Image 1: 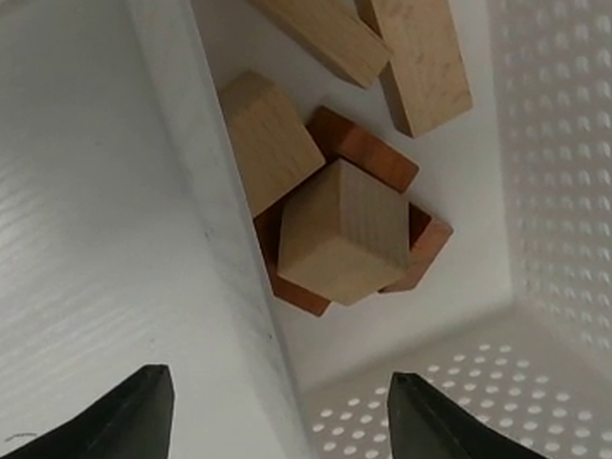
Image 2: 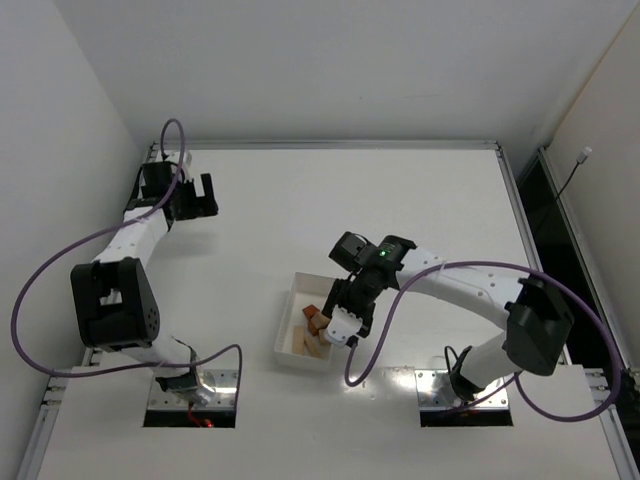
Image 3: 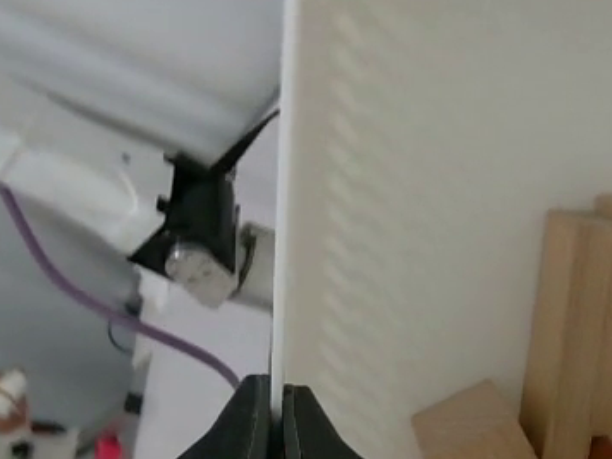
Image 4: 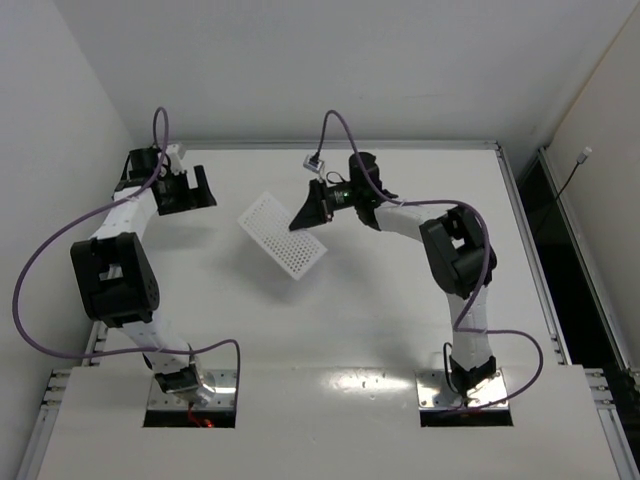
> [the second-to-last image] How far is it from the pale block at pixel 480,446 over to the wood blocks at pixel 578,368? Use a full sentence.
Between the pale block at pixel 480,446 and the wood blocks at pixel 578,368, the distance is 3.9 centimetres.
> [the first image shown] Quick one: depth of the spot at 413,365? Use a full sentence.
The spot at 413,365 has a depth from the camera of 28.2 centimetres.
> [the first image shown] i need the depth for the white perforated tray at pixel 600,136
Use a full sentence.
The white perforated tray at pixel 600,136 lies at roughly 21.3 centimetres from the camera.
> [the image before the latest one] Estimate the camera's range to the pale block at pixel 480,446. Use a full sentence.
The depth at the pale block at pixel 480,446 is 21.0 centimetres.
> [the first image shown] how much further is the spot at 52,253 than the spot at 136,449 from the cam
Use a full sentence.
Depth-wise, the spot at 52,253 exceeds the spot at 136,449 by 11.1 centimetres.
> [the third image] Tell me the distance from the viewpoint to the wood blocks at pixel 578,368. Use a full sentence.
The distance from the camera to the wood blocks at pixel 578,368 is 20.7 centimetres.
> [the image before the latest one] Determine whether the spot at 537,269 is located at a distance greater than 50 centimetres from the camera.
No
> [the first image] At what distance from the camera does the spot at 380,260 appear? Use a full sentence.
The depth of the spot at 380,260 is 20.5 centimetres.
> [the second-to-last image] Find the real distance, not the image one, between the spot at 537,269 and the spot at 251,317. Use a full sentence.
Going straight from the spot at 537,269 to the spot at 251,317 covers 46.6 centimetres.
